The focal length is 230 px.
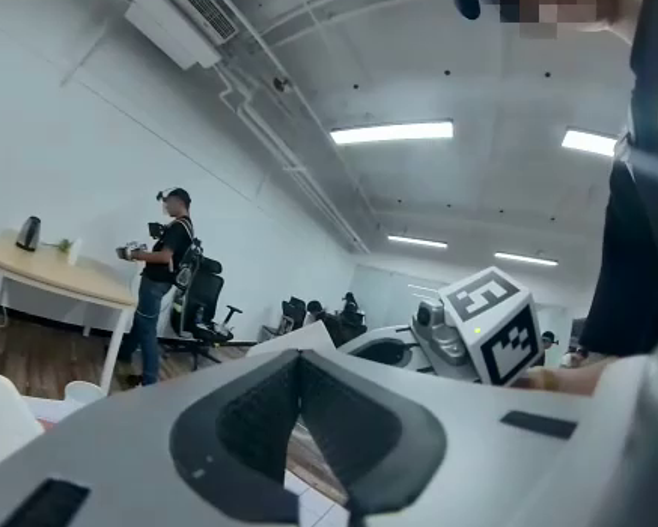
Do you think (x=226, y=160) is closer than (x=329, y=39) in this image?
No

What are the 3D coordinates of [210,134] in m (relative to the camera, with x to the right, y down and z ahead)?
(-1.378, -1.529, 2.200)

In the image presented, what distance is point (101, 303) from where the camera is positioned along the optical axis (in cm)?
93.9

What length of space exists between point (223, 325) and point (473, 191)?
455.3 centimetres

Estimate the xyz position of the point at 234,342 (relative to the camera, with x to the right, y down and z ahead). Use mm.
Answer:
(-1428, 1254, 3249)

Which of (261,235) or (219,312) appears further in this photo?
(261,235)

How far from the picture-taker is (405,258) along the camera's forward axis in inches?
225.39

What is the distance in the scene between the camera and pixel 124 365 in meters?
1.466

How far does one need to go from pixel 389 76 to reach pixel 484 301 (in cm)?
291.3

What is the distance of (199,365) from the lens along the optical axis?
229.4cm

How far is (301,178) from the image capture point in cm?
328.1

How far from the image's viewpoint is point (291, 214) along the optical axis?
3821mm

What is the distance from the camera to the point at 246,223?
118.45 inches

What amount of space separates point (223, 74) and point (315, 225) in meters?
3.177

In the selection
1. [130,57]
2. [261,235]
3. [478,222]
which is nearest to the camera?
[130,57]

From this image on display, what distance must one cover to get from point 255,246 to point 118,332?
7.557 feet

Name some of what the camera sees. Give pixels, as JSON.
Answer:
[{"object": "desk", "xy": [54, 273]}]

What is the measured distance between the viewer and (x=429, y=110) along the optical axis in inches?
95.18
